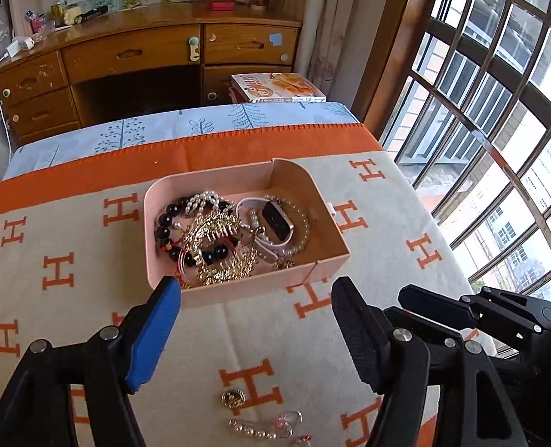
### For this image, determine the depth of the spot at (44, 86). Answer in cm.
56.1 cm

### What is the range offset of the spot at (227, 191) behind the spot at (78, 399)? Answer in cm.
15.3 cm

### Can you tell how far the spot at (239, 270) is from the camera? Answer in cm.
23.7 cm

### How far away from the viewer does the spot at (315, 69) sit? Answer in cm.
87.3 cm

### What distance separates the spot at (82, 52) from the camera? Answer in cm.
55.2 cm

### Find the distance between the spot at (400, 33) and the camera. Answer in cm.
55.2 cm

